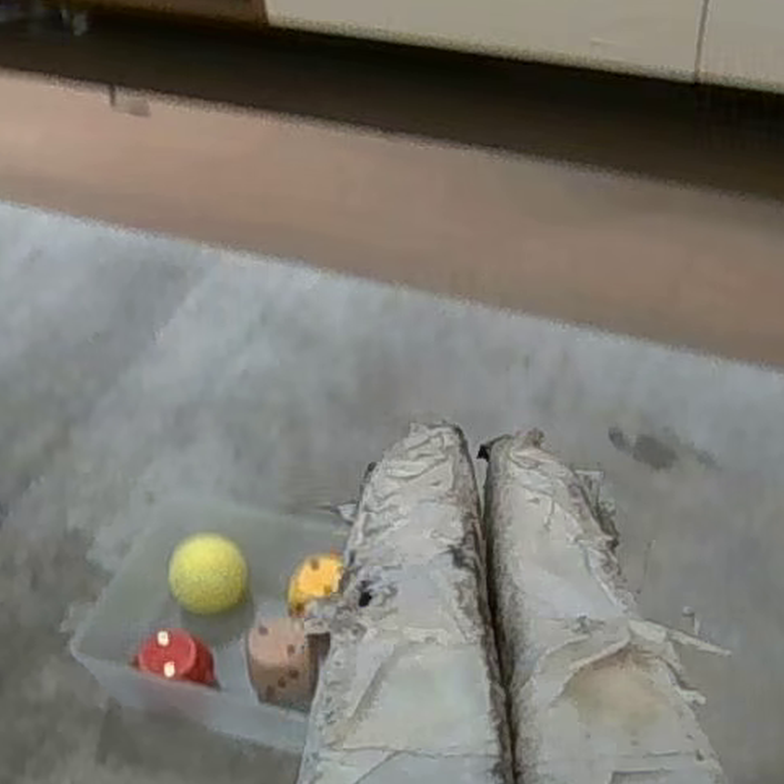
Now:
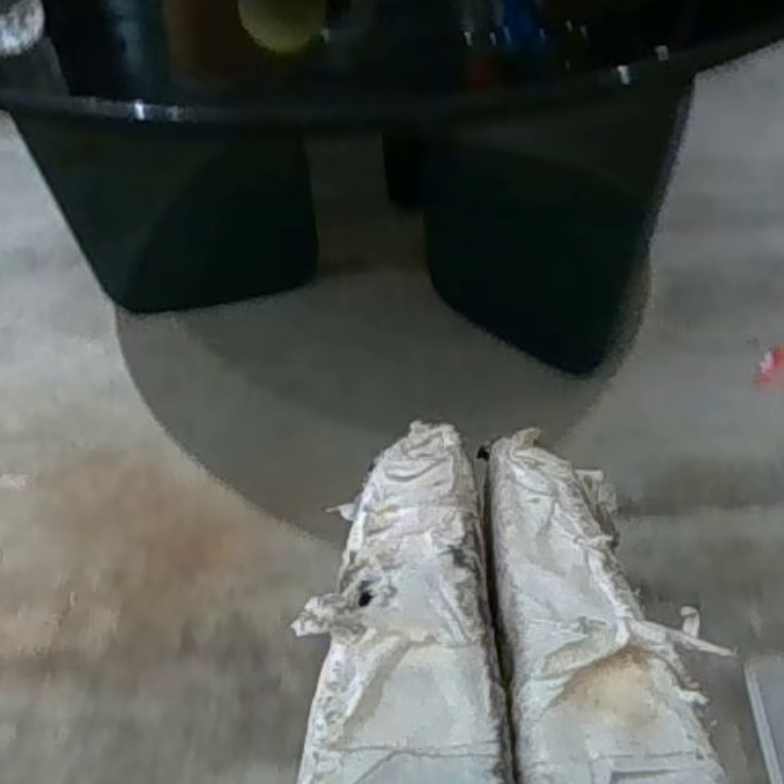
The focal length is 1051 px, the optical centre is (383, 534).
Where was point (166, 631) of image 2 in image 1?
out of view
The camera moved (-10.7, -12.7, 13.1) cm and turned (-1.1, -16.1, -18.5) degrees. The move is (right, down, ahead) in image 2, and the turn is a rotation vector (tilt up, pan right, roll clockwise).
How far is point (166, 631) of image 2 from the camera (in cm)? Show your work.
Same point in image 1: out of view, so can't triangulate
Estimated depth ≈ 89.9 cm
